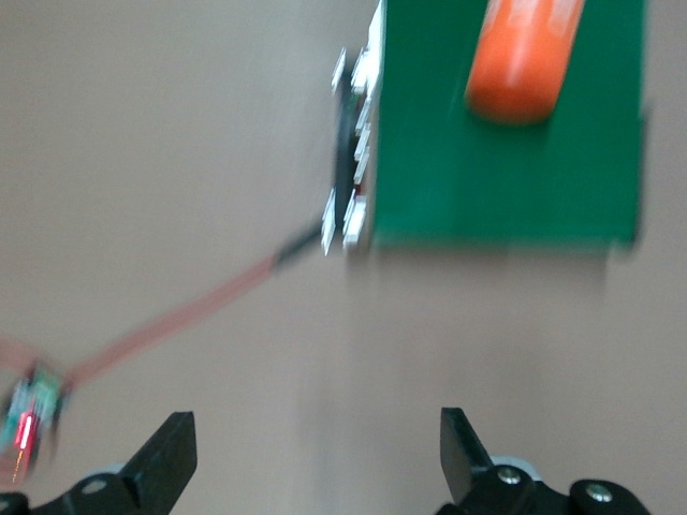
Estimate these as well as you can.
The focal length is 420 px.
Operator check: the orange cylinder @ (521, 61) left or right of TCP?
Right.
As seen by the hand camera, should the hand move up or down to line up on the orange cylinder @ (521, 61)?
Up.
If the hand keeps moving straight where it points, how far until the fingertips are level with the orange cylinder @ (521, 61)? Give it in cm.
5.4 centimeters.
